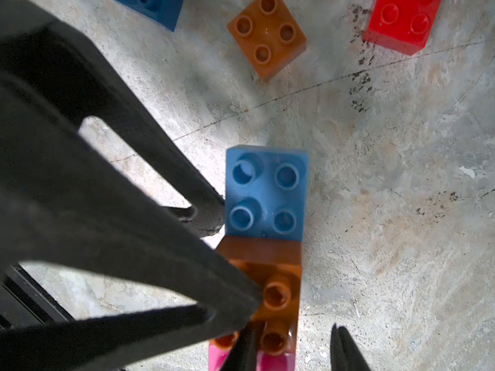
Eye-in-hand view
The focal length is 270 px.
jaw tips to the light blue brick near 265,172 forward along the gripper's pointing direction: 29 mm
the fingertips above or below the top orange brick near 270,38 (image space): Below
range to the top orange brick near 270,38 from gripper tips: 135 mm
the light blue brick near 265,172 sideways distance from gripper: Left by 8 mm
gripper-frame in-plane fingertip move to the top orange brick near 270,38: Left by 9 mm; up by 88 mm
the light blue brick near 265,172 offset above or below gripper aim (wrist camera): Up by 47 mm
